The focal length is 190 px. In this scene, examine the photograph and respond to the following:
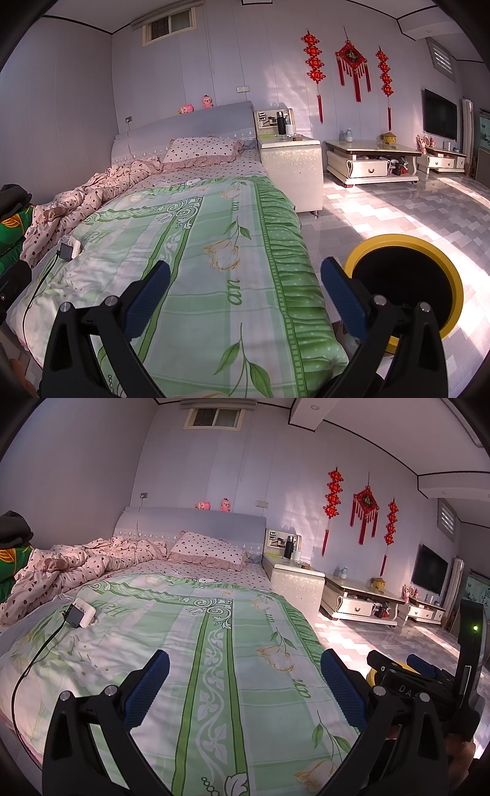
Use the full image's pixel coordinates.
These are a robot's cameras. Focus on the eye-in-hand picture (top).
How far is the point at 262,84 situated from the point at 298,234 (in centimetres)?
227.2

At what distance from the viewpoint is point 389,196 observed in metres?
1.59

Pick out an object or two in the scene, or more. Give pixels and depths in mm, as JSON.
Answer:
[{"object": "tiled floor", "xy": [398, 202], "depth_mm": 1452}]

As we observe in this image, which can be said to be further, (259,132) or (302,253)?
(259,132)

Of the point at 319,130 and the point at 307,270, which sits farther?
the point at 319,130

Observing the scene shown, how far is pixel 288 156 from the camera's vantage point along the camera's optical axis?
130.8 cm

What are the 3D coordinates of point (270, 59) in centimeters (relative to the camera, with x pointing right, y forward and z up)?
(33.3, 186.5, 193.1)

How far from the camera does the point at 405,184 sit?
180.7 centimetres

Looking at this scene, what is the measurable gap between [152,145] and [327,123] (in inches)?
91.01

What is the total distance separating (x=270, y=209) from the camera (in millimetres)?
574

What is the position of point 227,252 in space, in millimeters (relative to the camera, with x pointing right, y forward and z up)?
(-39, 419, -101)

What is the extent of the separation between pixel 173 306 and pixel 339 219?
1.42 meters

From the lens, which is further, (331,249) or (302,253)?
(331,249)

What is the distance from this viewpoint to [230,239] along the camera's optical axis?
46.3 cm

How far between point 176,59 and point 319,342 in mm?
2978

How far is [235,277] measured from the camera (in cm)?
34.3

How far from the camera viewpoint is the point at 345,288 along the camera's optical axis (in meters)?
0.07

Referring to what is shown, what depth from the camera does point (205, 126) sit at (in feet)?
6.58
